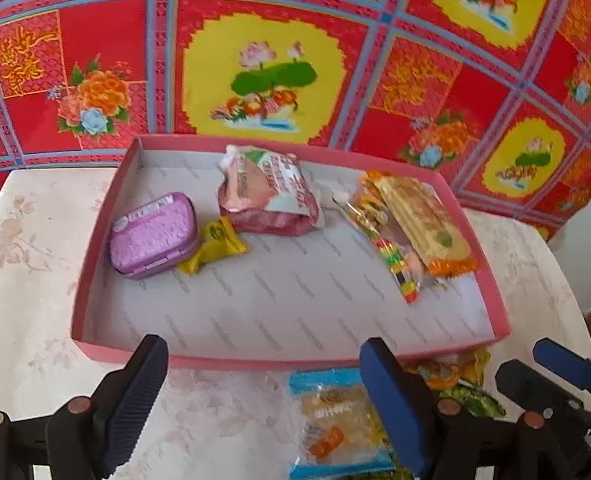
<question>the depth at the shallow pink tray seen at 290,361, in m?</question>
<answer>0.144 metres</answer>
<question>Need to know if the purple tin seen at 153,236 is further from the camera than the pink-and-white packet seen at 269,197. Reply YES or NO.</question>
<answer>NO</answer>
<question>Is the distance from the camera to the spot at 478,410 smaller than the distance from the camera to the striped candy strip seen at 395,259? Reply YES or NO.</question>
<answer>YES</answer>
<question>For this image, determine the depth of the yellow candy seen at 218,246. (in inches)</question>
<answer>7.4 inches</answer>
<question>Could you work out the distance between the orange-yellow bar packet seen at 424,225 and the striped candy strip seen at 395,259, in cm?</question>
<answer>3.4 centimetres</answer>
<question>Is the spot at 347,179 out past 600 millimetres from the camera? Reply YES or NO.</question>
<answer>NO</answer>
